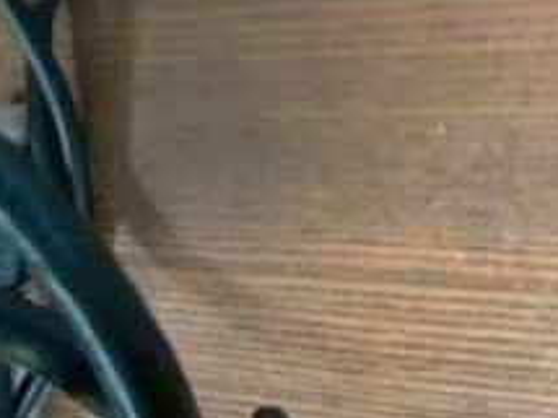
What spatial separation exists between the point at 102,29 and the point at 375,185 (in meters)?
0.070

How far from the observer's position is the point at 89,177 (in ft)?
0.603

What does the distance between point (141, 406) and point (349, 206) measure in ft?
0.344

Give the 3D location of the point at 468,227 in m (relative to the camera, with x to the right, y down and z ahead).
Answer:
(0.036, 0.003, 0.164)

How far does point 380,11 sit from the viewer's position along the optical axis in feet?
0.541

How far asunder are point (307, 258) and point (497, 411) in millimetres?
46

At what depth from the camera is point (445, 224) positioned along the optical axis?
165 mm

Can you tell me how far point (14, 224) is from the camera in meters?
0.069

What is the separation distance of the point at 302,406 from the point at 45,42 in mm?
95

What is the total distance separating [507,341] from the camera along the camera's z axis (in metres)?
0.164

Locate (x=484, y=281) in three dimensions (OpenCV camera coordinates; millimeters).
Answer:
(39, 14, 164)

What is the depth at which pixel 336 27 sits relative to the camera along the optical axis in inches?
6.61

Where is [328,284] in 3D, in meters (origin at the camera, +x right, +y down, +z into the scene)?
(0.010, 0.015, 0.173)

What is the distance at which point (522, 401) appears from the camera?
0.537 feet

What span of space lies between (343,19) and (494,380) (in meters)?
0.076

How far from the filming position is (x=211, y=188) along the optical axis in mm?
179

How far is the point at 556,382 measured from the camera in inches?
6.36

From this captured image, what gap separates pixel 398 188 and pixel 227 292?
1.68 inches
